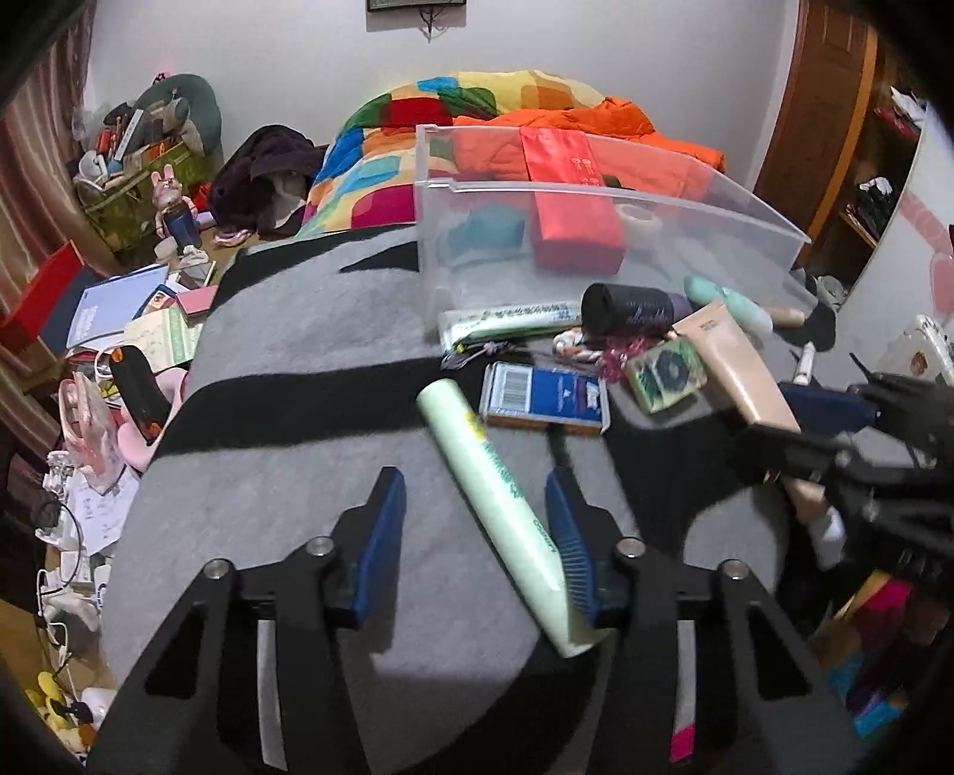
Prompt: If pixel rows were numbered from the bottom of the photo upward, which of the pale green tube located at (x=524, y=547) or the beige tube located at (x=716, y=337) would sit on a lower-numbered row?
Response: the pale green tube

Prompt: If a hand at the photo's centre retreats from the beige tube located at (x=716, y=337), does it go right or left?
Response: left

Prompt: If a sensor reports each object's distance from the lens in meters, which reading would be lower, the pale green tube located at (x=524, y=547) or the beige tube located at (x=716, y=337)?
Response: the pale green tube

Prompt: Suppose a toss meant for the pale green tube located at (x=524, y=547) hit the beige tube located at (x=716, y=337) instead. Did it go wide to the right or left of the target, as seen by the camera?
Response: right

